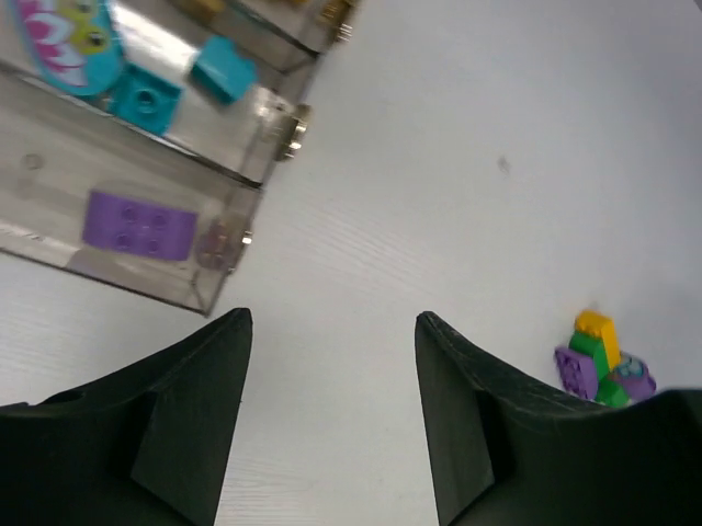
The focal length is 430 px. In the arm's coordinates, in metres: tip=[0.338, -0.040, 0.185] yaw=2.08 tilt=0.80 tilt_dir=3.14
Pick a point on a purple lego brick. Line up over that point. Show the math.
Purple lego brick: pixel (127, 225)
Going straight down, the gripper lands at: (229, 248)
Gap right in the picture ≈ -0.062 m
Gap up in the picture ≈ 0.021 m
Picture right, in the arm's axes = (cos(yaw), sin(yaw)) = (cos(2.08), sin(2.08)) = (-0.487, 0.873)
Picture up, in the arm's axes = (-sin(yaw), cos(yaw)) = (-0.873, -0.487)
Move = gap right · picture right + gap up · picture up = -0.062 · (-0.487, 0.873) + 0.021 · (-0.873, -0.487) = (0.012, -0.064) m
Goal = tip + move = (0.338, -0.040) + (0.012, -0.064) = (0.350, -0.104) m
Length of the move = √(0.012² + (-0.064)²) = 0.065 m
Already lined up (within 0.02 m)? 0.065 ≥ 0.02, so no
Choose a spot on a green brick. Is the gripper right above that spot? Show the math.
Green brick: pixel (584, 344)
Going straight down, the gripper lands at: (229, 248)
Gap right in the picture ≈ 0.367 m
Gap up in the picture ≈ -0.126 m
Picture right, in the arm's axes = (cos(yaw), sin(yaw)) = (cos(2.08), sin(2.08)) = (-0.487, 0.873)
Picture up, in the arm's axes = (-sin(yaw), cos(yaw)) = (-0.873, -0.487)
Move = gap right · picture right + gap up · picture up = 0.367 · (-0.487, 0.873) + (-0.126) · (-0.873, -0.487) = (-0.069, 0.382) m
Goal = tip + move = (0.338, -0.040) + (-0.069, 0.382) = (0.269, 0.342) m
Length of the move = √((-0.069)² + 0.382²) = 0.388 m
Lined up (within 0.02 m)? 0.388 ≥ 0.02, so no
